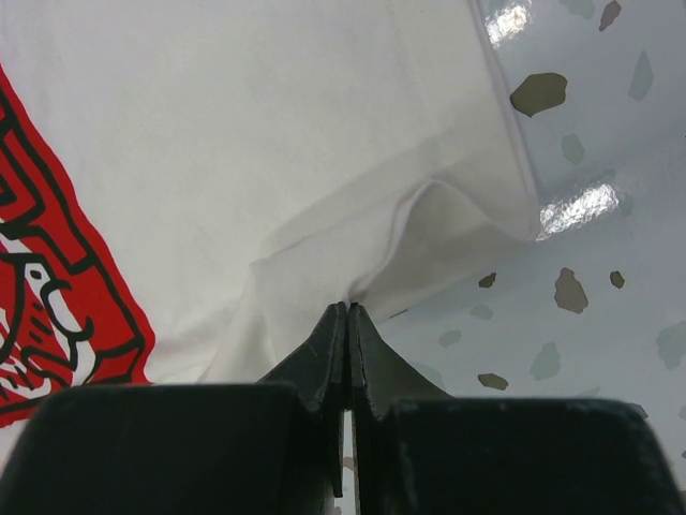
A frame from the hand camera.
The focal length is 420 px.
Operator: How much farther into the scene does the spot at 284,196 lie than the spot at 259,460 (cm)?
Robot: 16.6cm
Operator: Estimate how far from the lens the spot at 491,250 is. Give it in cm.
Robot: 17.8cm
Operator: Please tell me the depth of the spot at 125,436 as seen from the camera. Give it in cm.
Robot: 3.1cm
